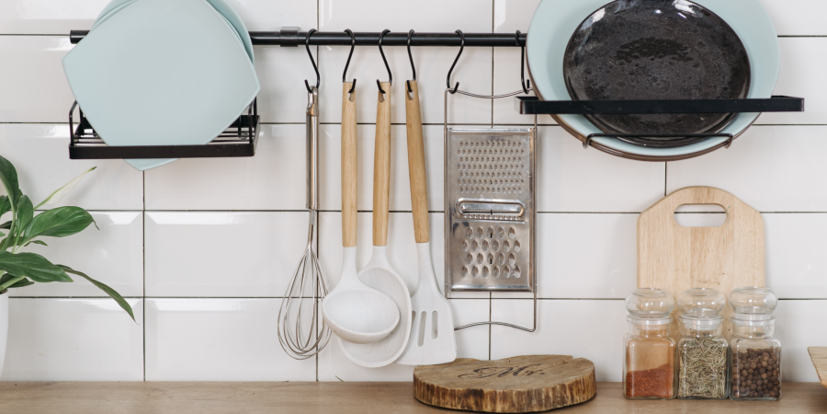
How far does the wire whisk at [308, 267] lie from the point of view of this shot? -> 97.3 centimeters
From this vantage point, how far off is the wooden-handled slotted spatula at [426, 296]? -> 96.2 centimeters
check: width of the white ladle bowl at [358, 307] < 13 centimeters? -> yes
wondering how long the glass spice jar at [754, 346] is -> 11.8 centimeters
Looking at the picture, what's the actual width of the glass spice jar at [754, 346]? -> 5.4 centimeters
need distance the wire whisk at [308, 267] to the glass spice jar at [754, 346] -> 49.1 centimeters
